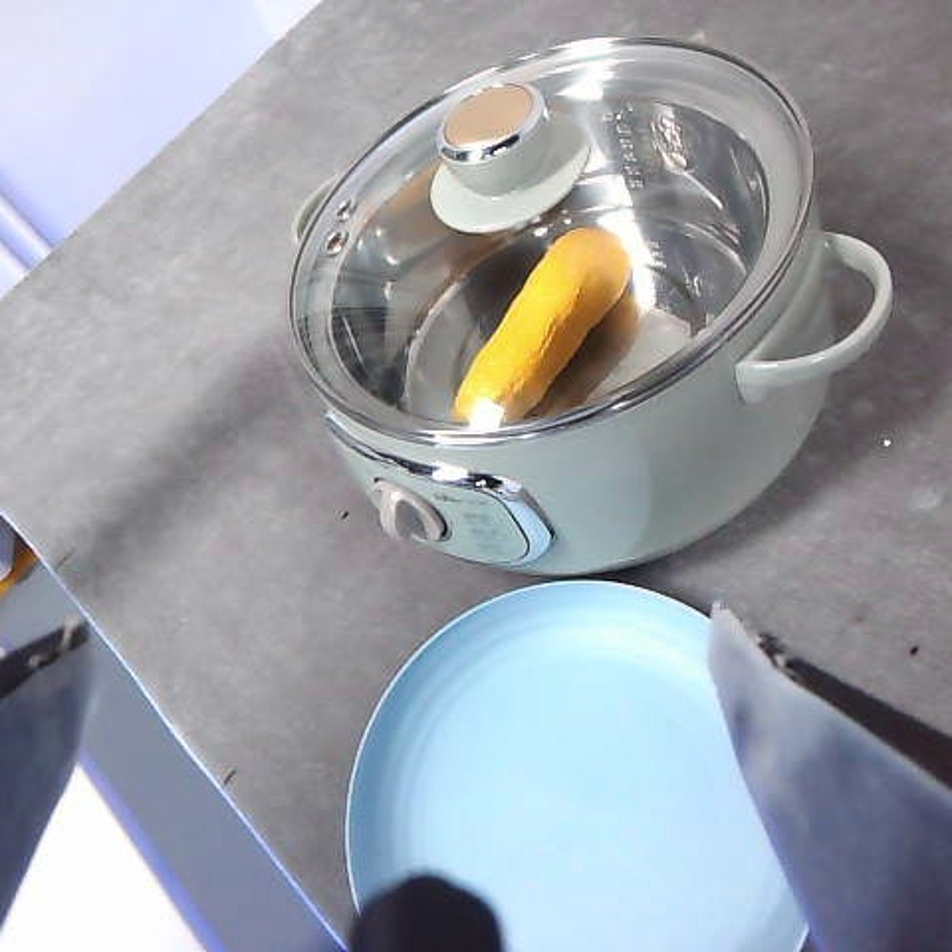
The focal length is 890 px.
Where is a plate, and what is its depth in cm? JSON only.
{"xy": [544, 764], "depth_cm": 40.4}
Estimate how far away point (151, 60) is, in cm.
142.7
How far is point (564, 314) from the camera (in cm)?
44.0
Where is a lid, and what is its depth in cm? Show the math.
Location: (659, 143)
Edge pixels: (291, 313), (810, 165)
Span in the image = sqrt((810 - 291)^2 + (313 - 165)^2) = 540 px
Physical span ≈ 24.0 cm
Depth = focal length * physical span / span in the image = 890 * 24.0 / 540 = 39.6 cm
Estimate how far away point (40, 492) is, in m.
0.651
